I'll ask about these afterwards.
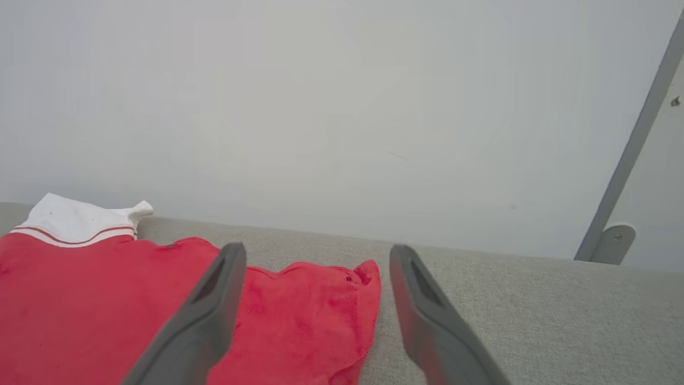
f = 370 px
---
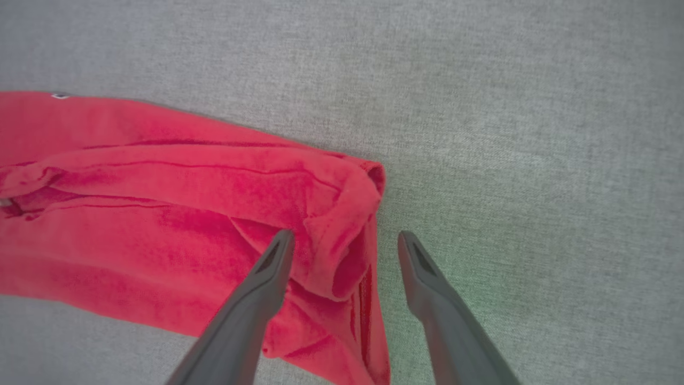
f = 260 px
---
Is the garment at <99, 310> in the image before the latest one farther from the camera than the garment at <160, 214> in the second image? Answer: yep
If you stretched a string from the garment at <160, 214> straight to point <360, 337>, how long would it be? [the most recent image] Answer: approximately 116 millimetres
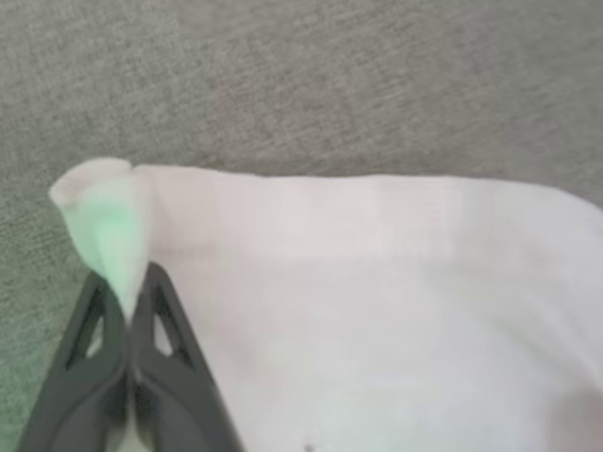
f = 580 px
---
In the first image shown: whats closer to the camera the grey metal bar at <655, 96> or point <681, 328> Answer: point <681, 328>
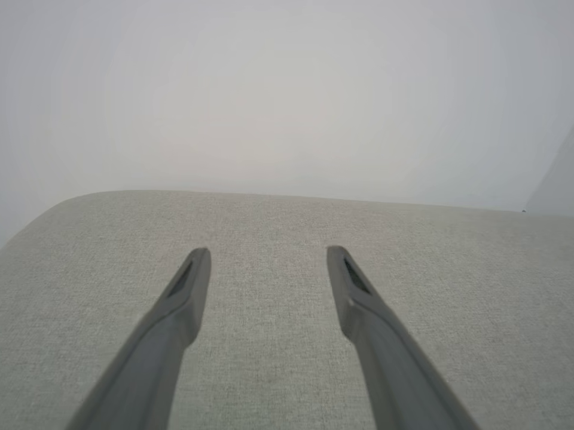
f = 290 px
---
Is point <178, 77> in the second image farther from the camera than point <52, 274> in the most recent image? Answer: nope
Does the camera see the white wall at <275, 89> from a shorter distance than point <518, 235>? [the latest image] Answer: nope
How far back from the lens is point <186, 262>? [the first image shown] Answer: approximately 313 millimetres
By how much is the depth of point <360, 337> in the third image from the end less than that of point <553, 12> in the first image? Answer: 231 millimetres
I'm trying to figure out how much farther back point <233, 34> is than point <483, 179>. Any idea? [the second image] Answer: approximately 28 millimetres
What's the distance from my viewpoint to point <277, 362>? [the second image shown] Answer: approximately 139 millimetres
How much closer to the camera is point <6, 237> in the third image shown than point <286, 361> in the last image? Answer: 93 millimetres
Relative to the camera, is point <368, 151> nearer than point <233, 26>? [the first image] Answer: nope
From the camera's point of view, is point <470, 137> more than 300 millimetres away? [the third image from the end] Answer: nope
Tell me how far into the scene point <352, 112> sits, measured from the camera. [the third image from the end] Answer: approximately 138 millimetres
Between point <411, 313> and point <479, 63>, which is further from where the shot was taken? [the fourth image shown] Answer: point <479, 63>
